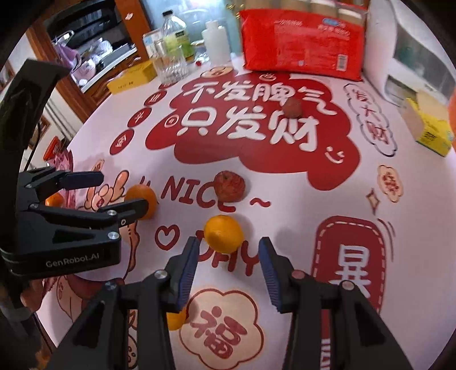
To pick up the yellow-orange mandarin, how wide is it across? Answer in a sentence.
The physical width of the yellow-orange mandarin comes out to 3.3cm.
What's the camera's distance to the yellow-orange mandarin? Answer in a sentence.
The distance from the camera to the yellow-orange mandarin is 14.3cm.
